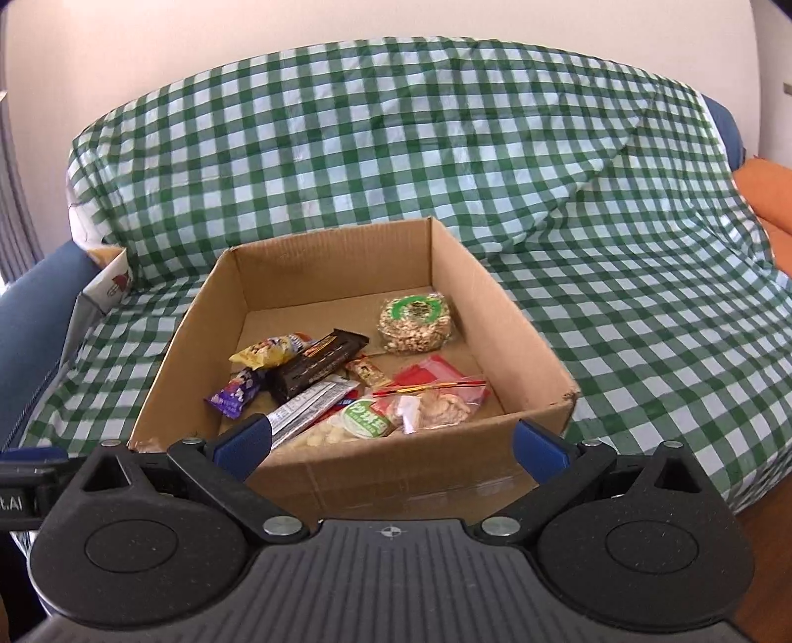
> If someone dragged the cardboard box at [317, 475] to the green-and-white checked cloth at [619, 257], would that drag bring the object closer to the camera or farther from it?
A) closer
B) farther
B
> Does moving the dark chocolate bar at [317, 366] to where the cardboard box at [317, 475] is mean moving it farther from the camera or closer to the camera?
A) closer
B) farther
A
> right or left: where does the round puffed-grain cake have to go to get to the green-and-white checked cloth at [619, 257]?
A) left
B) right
B
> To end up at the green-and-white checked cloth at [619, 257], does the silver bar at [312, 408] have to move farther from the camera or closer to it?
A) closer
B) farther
B
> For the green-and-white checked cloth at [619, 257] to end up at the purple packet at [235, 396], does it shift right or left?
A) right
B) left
B
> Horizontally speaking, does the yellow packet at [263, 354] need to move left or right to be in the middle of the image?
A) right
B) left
A
